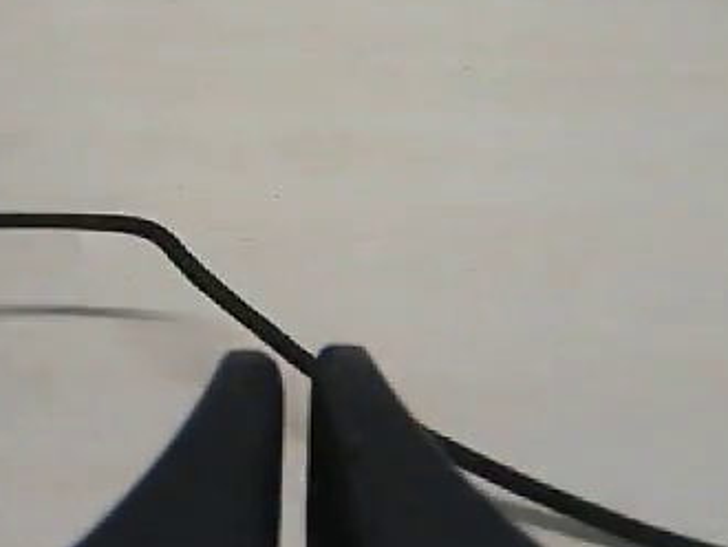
Which of these is closer to the viewer: the spot at (296, 148) or the spot at (133, 303)? -> the spot at (133, 303)
In this image, is the spot at (25, 201) over 30 cm away from the camera? (yes/no) -> yes
Does the gap between the lens and the spot at (539, 347) exceed 20 cm? (yes/no) -> yes
Does the spot at (585, 382) or the spot at (420, 142) sit farther from the camera? -> the spot at (420, 142)
